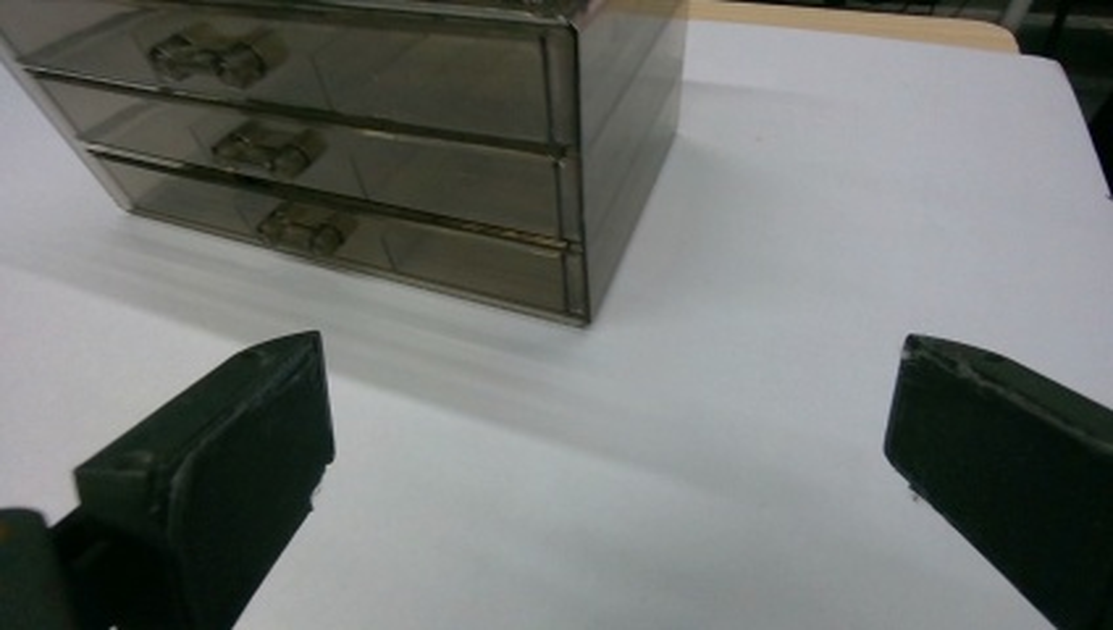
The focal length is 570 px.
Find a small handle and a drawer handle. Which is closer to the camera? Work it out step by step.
Small handle: at (311, 229), depth ≈ 21.5 cm
Drawer handle: at (237, 59), depth ≈ 16.3 cm
Comparison: 16.3 < 21.5
Answer: drawer handle
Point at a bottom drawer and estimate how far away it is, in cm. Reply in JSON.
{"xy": [521, 274], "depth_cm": 19.5}
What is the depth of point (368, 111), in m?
0.167
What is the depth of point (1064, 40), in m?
1.581
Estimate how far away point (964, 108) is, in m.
0.277
